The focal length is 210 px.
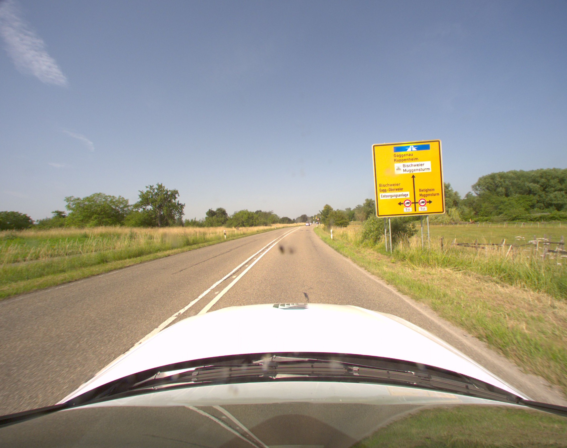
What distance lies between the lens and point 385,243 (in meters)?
11.8

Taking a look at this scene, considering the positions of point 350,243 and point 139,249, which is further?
point 350,243

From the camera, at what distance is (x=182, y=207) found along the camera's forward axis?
141 ft

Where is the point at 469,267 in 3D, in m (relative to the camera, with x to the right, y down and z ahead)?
(5.89, 1.42, 6.87)

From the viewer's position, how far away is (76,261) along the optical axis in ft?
28.9

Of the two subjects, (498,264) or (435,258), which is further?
(435,258)

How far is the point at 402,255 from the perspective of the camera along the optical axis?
8552mm

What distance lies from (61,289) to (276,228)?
51274 millimetres

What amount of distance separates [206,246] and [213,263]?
709 cm

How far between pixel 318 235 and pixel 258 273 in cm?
2051

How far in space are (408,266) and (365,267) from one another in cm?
190

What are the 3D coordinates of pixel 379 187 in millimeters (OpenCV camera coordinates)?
(4325, -1648, 9927)

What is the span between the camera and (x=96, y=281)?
19.9 ft

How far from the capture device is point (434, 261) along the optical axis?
300 inches

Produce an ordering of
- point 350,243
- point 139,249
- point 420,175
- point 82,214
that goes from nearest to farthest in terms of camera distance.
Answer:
1. point 420,175
2. point 139,249
3. point 350,243
4. point 82,214

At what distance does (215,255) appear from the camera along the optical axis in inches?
414

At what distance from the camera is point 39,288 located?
17.3ft

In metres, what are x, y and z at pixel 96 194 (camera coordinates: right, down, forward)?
(-36.47, -5.28, 40.49)

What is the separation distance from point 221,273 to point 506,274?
27.6 ft

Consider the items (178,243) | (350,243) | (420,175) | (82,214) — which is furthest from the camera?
(82,214)

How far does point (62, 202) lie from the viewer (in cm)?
3725

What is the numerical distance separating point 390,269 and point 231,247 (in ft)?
33.9

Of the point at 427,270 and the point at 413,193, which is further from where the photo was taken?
the point at 413,193
